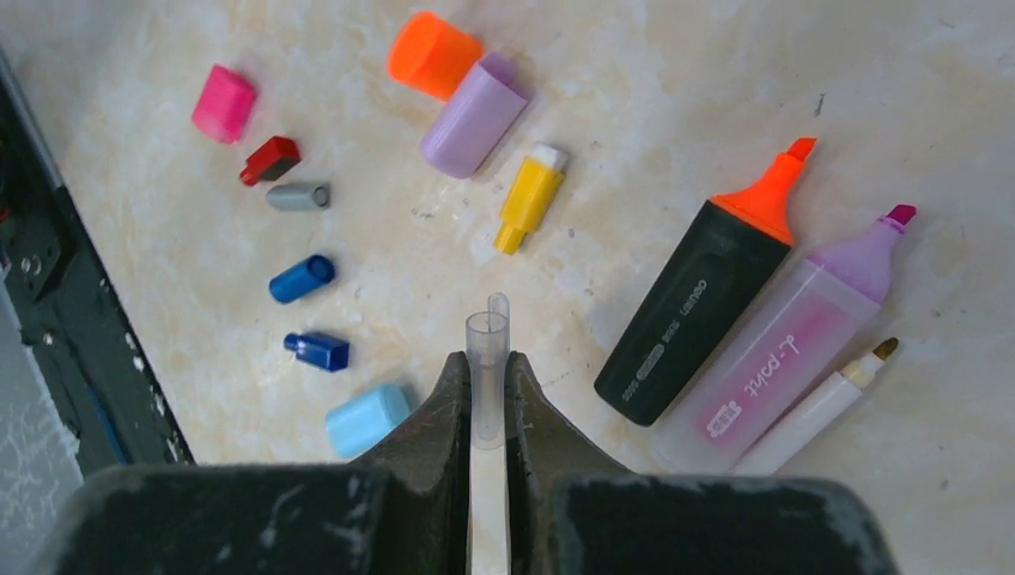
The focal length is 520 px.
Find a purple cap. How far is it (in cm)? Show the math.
Position in the image: (476, 116)
Edges: (437, 167), (513, 66)
Apparent size = sqrt((513 - 437)**2 + (167 - 66)**2) = 126 px
Actual size ~ 4.7 cm
Depth = focal length * actual size / apparent size = 520 * 4.7 / 126 = 19.4 cm
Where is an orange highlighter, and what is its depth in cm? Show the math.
Position in the image: (734, 246)
Edges: (612, 407), (813, 139)
Apparent size = sqrt((813 - 612)**2 + (407 - 139)**2) = 335 px
Actual size ~ 10.0 cm
Depth = focal length * actual size / apparent size = 520 * 10.0 / 335 = 15.5 cm
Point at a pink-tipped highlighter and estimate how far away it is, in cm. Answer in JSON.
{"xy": [815, 310], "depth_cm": 14.2}
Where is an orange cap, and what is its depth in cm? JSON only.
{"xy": [435, 54], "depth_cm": 17.9}
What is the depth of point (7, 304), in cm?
40.6
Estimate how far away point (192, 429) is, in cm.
31.3
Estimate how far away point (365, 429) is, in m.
0.22
